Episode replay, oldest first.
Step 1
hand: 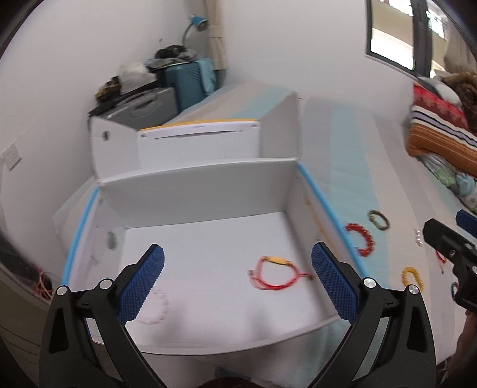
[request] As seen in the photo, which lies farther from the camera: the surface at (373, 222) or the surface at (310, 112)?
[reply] the surface at (310, 112)
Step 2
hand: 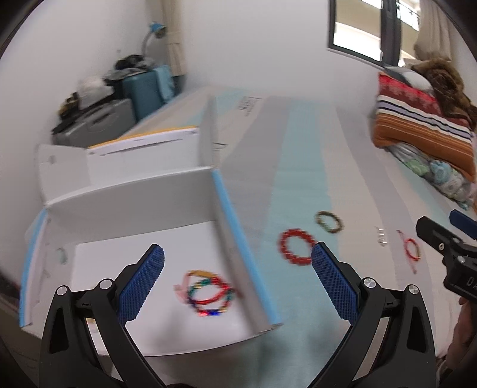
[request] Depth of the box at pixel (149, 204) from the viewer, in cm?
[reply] ~28.0 cm
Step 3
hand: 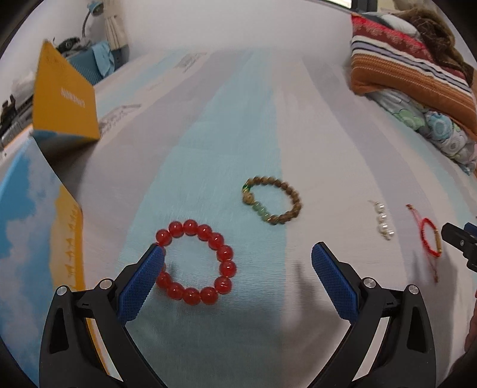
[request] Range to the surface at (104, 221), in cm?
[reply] ~16.2 cm
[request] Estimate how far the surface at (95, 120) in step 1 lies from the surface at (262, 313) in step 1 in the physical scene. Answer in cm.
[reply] ~41.3 cm
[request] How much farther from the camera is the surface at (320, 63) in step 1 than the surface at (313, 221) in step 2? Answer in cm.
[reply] 50.4 cm
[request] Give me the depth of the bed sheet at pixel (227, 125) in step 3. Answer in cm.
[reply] ~28.9 cm
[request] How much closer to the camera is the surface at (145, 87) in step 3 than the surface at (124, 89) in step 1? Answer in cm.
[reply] 15.0 cm
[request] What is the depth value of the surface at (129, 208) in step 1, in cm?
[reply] ~28.6 cm
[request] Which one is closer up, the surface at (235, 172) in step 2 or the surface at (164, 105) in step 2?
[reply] the surface at (235, 172) in step 2
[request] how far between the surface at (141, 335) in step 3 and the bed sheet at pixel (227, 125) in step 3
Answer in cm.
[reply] ~30.3 cm
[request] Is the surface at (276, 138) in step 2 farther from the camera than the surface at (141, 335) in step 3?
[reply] yes
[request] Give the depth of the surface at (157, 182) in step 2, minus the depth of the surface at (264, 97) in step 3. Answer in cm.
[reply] -13.0 cm
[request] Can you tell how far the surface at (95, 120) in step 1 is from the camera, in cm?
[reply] ~23.0 cm
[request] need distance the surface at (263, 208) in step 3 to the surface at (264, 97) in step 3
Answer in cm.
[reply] ~33.2 cm
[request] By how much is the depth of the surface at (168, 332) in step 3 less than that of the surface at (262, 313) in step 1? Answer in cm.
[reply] 11.5 cm
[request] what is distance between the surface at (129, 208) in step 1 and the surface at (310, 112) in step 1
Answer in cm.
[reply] ~90.9 cm
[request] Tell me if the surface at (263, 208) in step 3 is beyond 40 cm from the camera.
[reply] no
